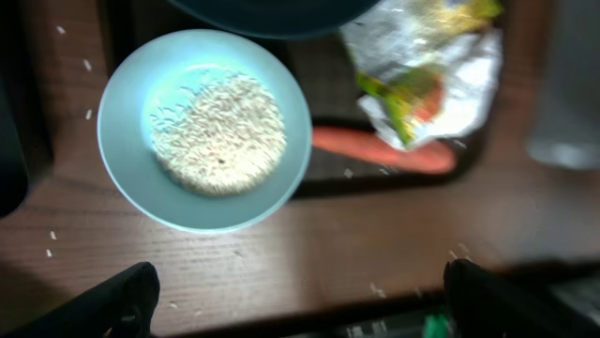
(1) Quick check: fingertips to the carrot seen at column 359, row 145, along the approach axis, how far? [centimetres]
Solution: 14.5
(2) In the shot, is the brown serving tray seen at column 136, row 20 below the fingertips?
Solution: No
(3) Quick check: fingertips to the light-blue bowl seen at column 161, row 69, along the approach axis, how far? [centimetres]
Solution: 12.9
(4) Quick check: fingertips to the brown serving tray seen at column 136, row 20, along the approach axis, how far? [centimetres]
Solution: 13.9
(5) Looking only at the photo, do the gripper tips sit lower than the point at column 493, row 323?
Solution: No
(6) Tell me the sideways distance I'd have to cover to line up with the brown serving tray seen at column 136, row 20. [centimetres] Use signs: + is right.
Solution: -10.3
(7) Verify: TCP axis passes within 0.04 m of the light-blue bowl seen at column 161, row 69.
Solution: No
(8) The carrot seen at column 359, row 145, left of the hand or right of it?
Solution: right
